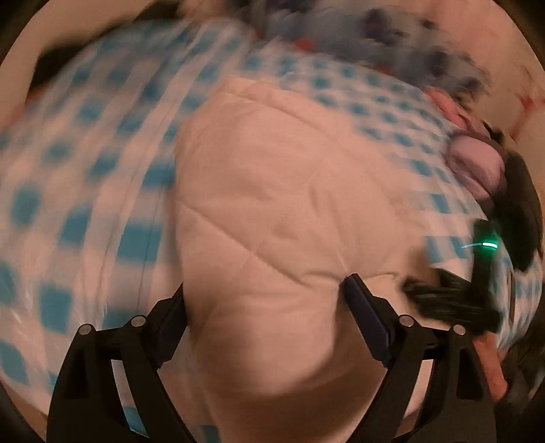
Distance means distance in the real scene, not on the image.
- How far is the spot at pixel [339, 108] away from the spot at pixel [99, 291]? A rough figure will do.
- Approx. 65 centimetres.
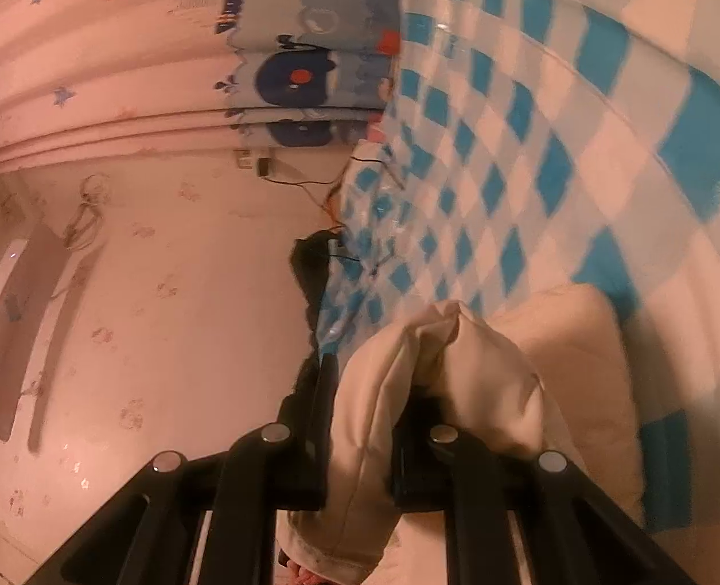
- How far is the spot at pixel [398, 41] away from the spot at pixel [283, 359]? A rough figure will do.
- Approx. 102 centimetres.
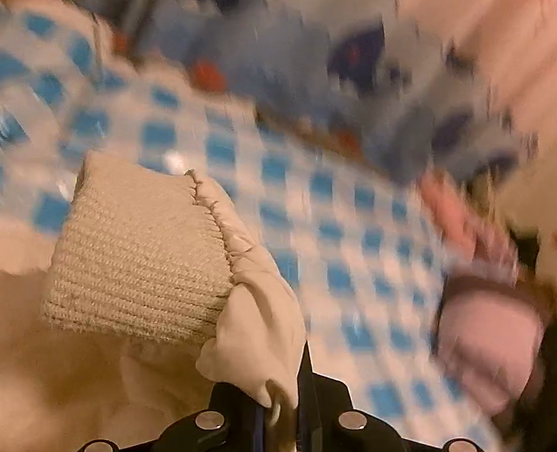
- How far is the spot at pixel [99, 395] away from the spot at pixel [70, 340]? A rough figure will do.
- Approx. 5 centimetres.
